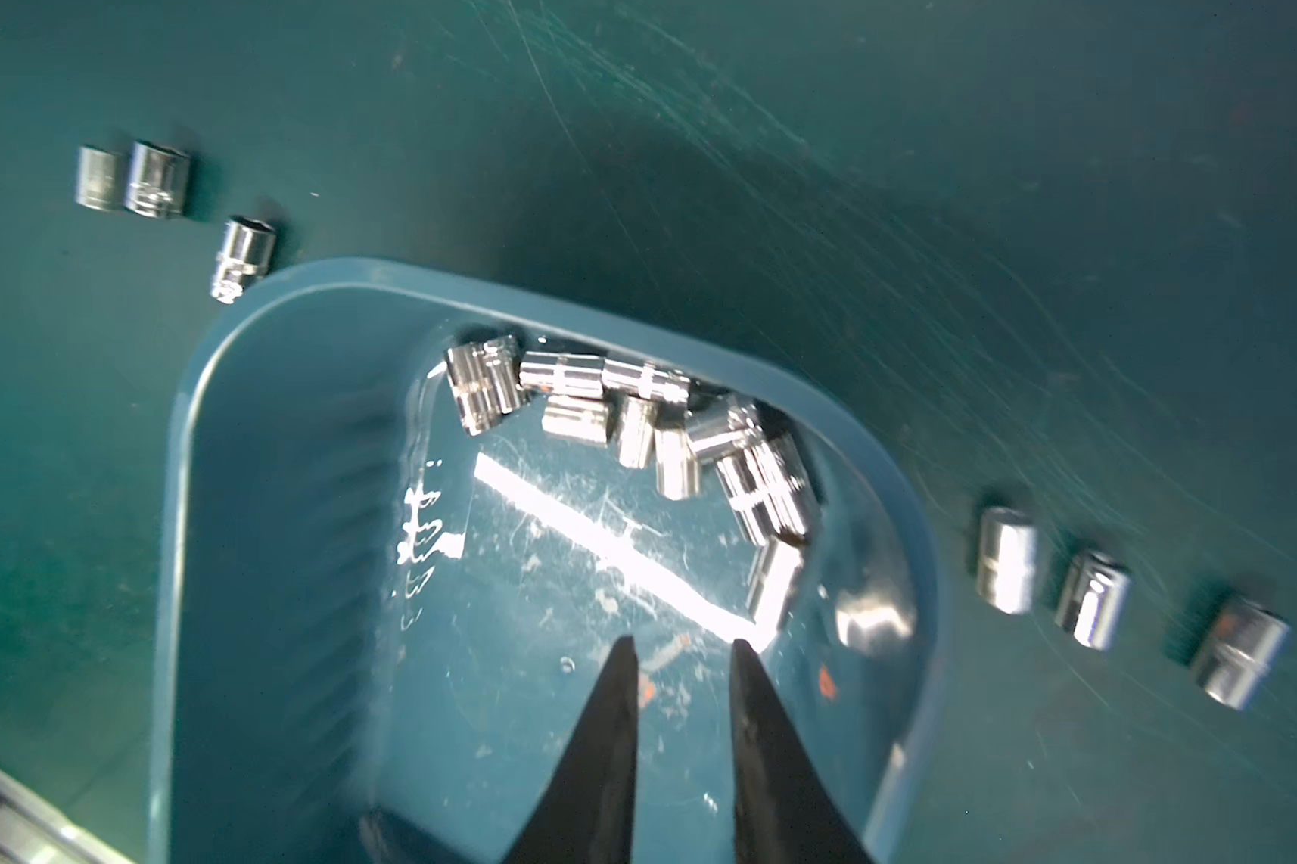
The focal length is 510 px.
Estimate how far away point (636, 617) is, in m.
0.164
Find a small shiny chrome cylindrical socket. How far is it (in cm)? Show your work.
Position in the image: (1244, 638)
Opposite edges: (1211, 696), (1263, 609)
Apparent size = √((1263 − 1211)² + (696 − 609)²) = 101 px
Physical size ≈ 2.7 cm
Distance = focal length × physical size ÷ apparent size = 510 × 2.7 ÷ 101 = 13.6 cm
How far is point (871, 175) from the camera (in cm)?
13.7
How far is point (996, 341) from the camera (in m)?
0.138
